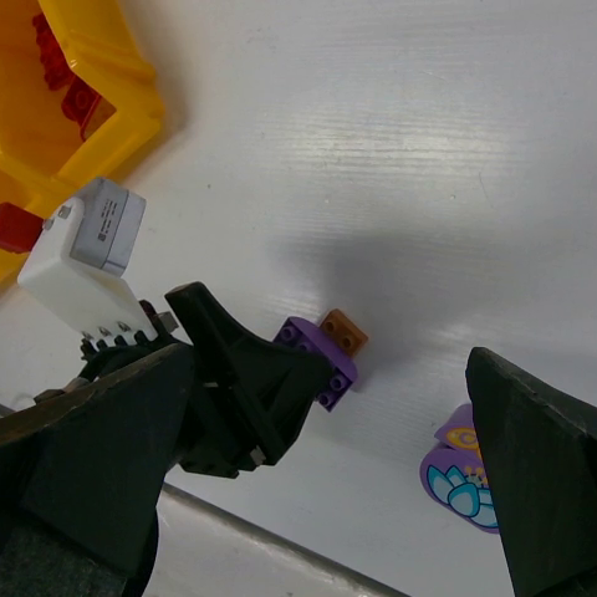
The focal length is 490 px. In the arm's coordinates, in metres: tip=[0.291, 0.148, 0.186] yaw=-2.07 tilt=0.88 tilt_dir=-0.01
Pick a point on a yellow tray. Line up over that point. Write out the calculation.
Yellow tray: pixel (9, 146)
Where the gripper would land: (477, 294)
Offset right in the image ≈ -0.347 m
Offset up in the image ≈ 0.105 m
Image right, in the arm's axes = (cos(yaw), sin(yaw)) = (cos(-2.07), sin(-2.07)) = (-0.479, -0.878)
Image up, in the arm's axes = (-sin(yaw), cos(yaw)) = (0.878, -0.479)
Move = offset right × image right + offset up × image up = -0.347 × (-0.479, -0.878) + 0.105 × (0.878, -0.479) = (0.258, 0.254) m
New position = tip + move = (0.291, 0.148) + (0.258, 0.254) = (0.549, 0.402) m
Length of the move = √(0.258² + 0.254²) = 0.362 m
Lined up to begin with (within 0.02 m)? 0.362 ≥ 0.02, so no
